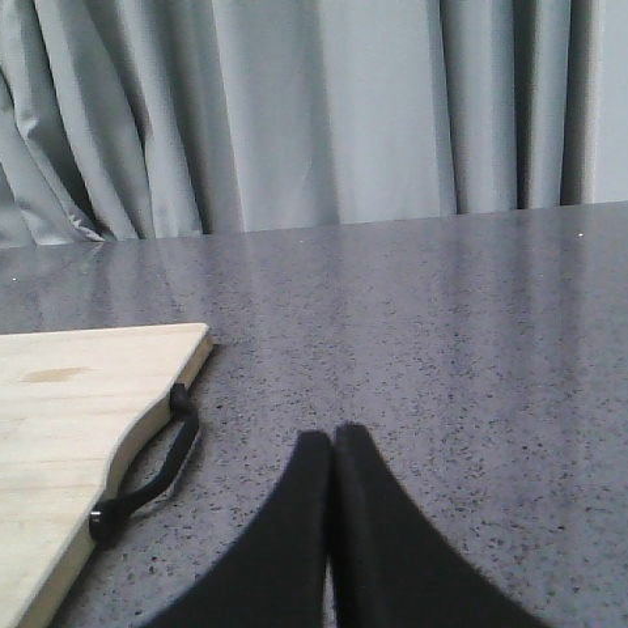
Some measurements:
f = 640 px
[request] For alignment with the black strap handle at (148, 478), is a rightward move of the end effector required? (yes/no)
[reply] no
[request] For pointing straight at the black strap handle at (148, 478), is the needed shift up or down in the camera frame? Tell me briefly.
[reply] Go down to aim at the black strap handle at (148, 478).
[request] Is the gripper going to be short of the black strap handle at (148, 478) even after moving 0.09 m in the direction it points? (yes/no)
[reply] yes
